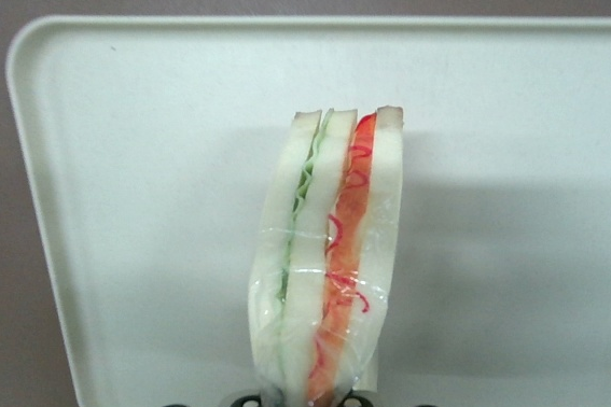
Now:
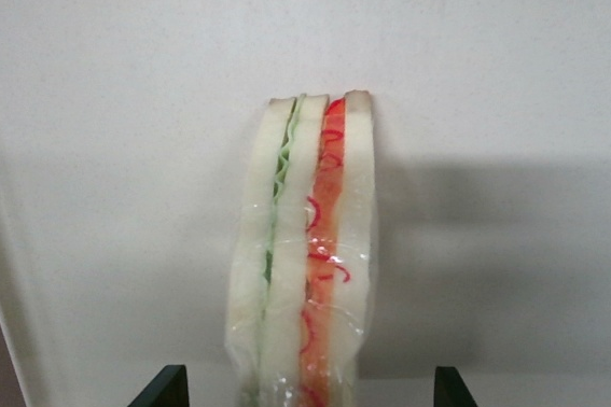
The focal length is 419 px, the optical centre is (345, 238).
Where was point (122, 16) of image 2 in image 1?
[184, 67]
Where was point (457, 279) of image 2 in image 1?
[454, 286]
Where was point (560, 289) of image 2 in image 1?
[540, 295]
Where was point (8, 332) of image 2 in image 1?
[66, 329]
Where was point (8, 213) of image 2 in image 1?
[72, 226]
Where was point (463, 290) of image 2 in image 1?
[459, 295]
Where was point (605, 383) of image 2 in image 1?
[577, 376]
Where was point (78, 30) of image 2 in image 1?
[146, 77]
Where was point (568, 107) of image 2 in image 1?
[545, 147]
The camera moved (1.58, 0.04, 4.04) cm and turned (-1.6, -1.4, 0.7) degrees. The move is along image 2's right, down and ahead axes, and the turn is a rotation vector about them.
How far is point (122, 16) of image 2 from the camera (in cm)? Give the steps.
Same point in image 1: (184, 67)
Lens distortion: small
Corrected for the turn = (184, 67) rotated by (1.6, 1.4, -0.7) degrees = (192, 57)
Disparity in x = 192 - 122 = 70 px
Pixels from centre = 192 - 345 = -153 px
Depth = (focal length * move right - pixels from centre * move ahead) / disparity = (419 * 1.58 - (-153) * 4.04) / 70 = (662.02 - (-618.12)) / 70 = 1280.14 / 70 = 18.3 cm
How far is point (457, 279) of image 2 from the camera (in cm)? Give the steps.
Same point in image 1: (454, 286)
Lens distortion: small
Corrected for the turn = (454, 286) rotated by (1.6, 1.4, -0.7) degrees = (465, 273)
Disparity in x = 465 - 457 = 8 px, too small to triangulate
Estimated depth: about 21.3 cm
